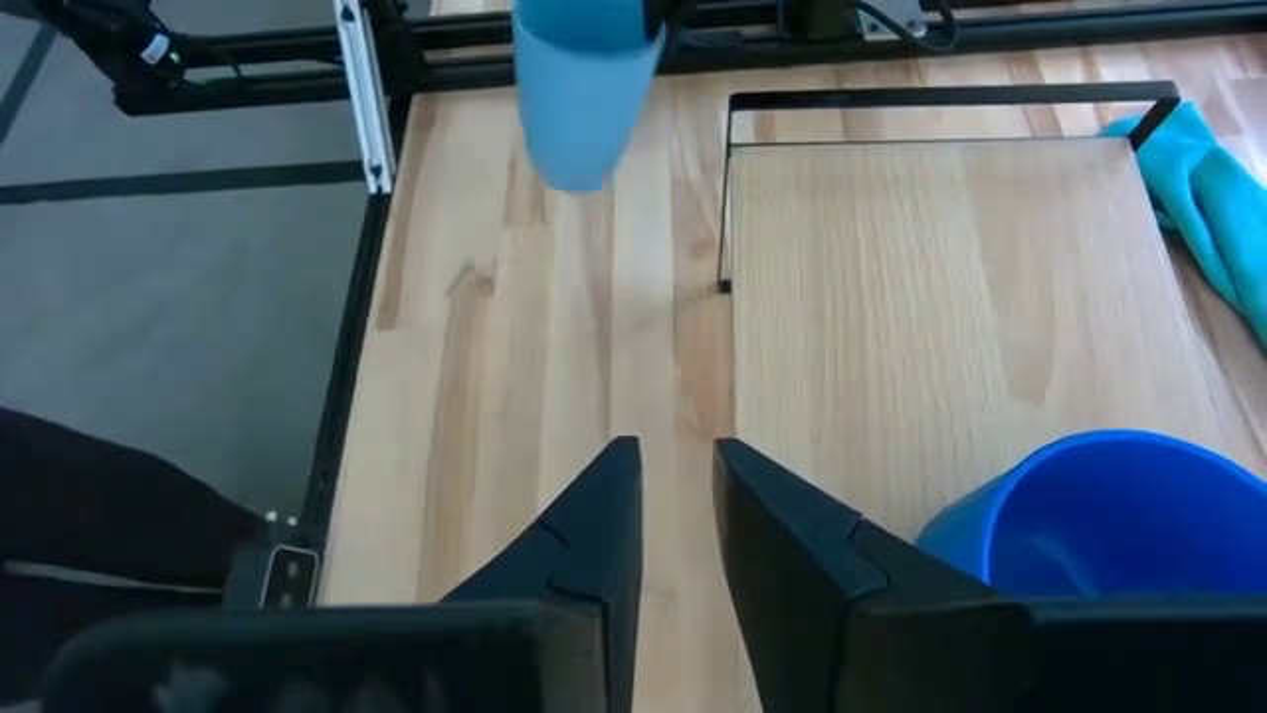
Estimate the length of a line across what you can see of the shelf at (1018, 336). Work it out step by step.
Physical size: about 20.0 cm
Endpoints: (736, 347), (1200, 329)
Apparent size = sqrt((1200 - 736)^2 + (347 - 329)^2) = 464 px
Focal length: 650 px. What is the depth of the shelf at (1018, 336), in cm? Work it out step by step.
Depth = focal length * physical size / apparent size = 650 * 20.0 / 464 = 28.0 cm
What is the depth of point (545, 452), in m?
0.435
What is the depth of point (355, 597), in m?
0.410
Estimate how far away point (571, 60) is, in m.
0.311
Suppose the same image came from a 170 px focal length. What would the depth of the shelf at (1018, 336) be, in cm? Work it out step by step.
Depth = focal length * physical size / apparent size = 170 * 20.0 / 464 = 7.3 cm
